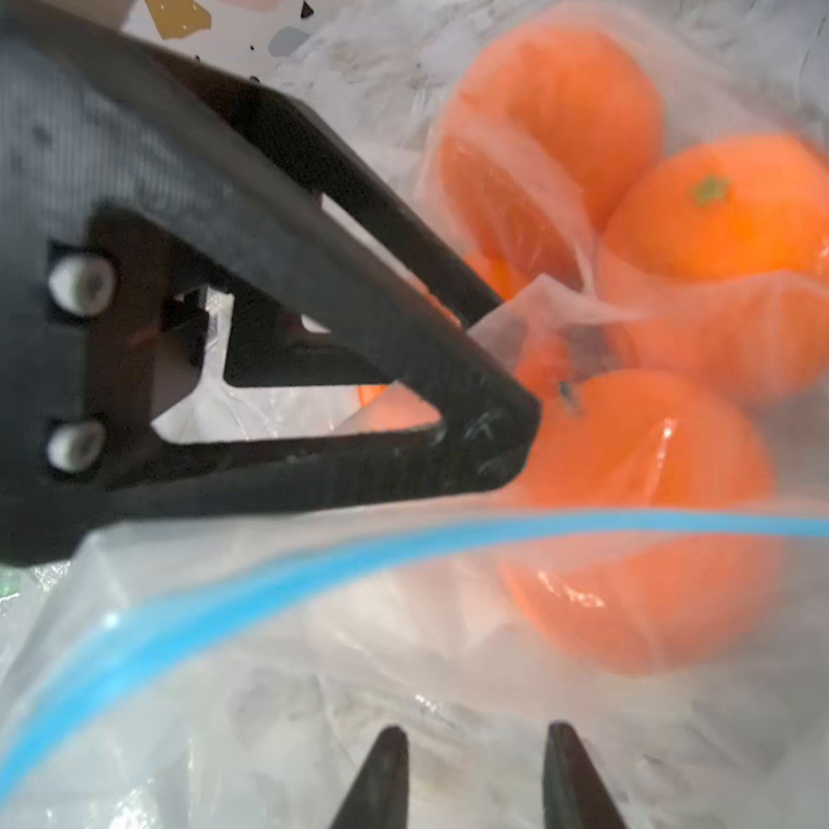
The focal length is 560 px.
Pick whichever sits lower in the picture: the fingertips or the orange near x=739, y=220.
the fingertips
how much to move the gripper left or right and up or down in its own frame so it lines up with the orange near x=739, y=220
right: 72 millimeters and up: 69 millimeters
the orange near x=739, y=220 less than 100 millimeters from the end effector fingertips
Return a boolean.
false
